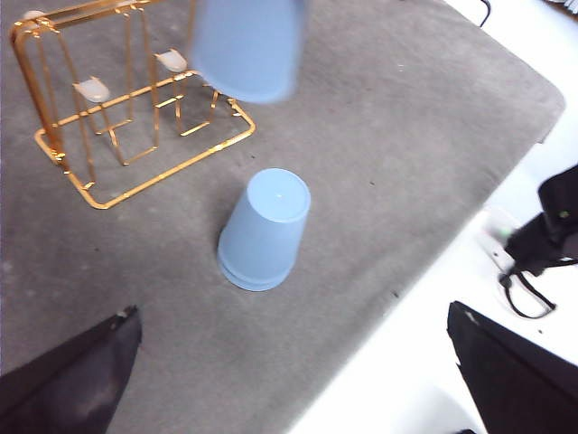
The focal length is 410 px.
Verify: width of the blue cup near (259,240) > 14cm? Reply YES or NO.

NO

